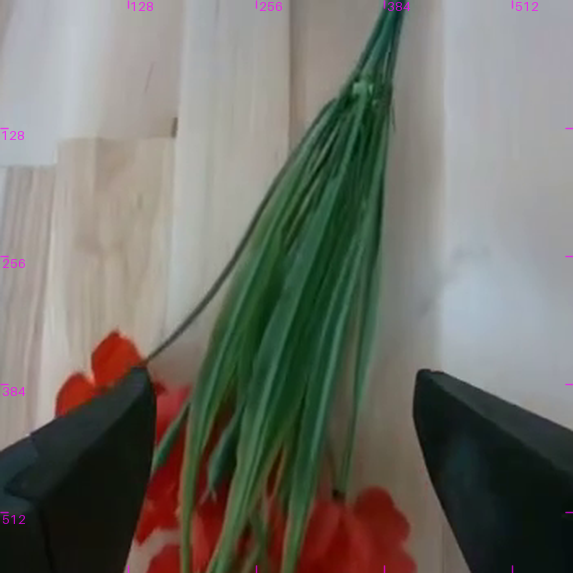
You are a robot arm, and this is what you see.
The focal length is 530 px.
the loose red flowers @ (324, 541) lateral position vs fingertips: Right by 0.011 m
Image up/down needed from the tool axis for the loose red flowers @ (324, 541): Down
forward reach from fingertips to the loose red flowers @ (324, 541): 0.009 m
